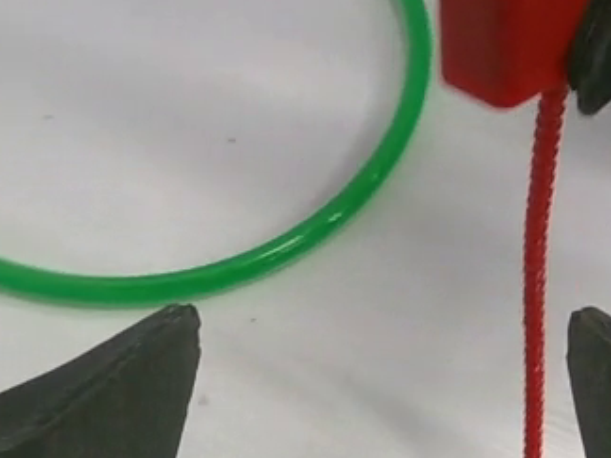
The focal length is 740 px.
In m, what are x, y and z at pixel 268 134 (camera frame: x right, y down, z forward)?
(-0.017, -0.045, 0.356)

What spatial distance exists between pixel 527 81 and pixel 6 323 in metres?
0.26

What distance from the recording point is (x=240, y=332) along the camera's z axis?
301mm

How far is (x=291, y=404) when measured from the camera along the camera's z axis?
282 millimetres

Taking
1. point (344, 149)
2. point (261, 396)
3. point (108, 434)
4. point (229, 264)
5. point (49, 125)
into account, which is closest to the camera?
point (108, 434)

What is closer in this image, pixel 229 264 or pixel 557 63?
pixel 557 63

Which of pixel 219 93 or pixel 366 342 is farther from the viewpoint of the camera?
pixel 219 93

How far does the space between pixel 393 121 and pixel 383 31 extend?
0.07m

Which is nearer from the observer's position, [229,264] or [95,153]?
[229,264]

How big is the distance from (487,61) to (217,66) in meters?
0.29

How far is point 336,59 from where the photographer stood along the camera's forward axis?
38.0 cm

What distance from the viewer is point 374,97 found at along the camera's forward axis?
363 millimetres

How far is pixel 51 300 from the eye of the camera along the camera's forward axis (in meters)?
0.32

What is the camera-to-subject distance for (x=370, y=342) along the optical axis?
0.29 meters

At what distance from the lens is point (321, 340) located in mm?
294

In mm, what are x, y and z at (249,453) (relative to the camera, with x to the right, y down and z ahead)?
(-20, 82, 273)

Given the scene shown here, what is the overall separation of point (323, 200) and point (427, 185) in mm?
47

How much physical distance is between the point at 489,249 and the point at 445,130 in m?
0.07

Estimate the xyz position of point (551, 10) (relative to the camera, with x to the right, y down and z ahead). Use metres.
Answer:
(0.037, -0.033, 0.108)

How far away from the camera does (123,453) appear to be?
0.373ft

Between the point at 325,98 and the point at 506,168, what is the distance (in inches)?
3.81

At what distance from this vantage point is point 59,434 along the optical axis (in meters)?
0.09

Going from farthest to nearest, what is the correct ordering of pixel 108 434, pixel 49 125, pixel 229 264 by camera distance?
pixel 49 125
pixel 229 264
pixel 108 434
